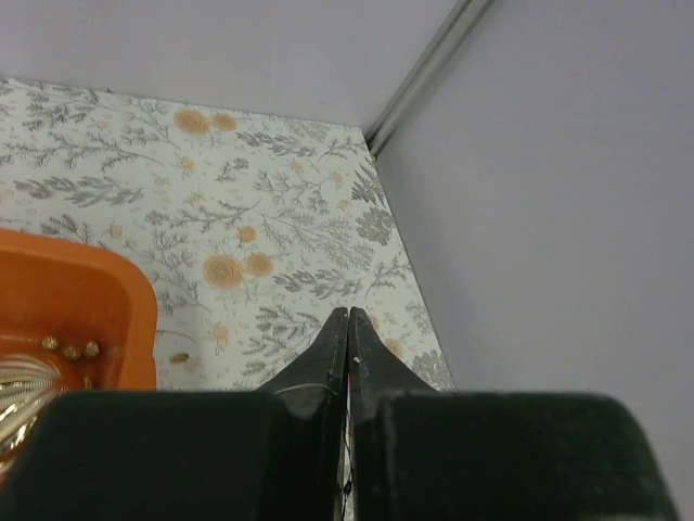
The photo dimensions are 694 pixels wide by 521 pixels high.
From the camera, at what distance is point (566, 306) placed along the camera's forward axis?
41.9cm

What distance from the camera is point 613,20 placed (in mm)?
371

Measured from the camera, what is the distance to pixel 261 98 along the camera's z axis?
1.802 ft

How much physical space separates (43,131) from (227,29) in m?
0.214

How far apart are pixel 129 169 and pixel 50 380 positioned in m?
0.251

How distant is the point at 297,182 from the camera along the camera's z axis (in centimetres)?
54.1

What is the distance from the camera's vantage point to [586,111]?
39.4 cm

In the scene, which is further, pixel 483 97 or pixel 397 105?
pixel 397 105

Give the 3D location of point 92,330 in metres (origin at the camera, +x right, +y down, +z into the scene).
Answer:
(-0.201, 0.051, 0.328)

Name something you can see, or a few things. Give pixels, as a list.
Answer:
- thin wire [309, 385]

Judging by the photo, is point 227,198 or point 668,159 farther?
point 227,198

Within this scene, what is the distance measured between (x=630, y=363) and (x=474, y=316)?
0.177m

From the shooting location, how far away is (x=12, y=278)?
27.9 cm

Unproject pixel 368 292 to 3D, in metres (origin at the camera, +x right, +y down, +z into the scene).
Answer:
(0.020, 0.033, 0.510)

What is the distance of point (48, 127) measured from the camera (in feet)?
1.393

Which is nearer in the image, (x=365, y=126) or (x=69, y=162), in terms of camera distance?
(x=69, y=162)

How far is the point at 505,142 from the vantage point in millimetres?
471

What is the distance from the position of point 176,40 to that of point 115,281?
0.987 feet
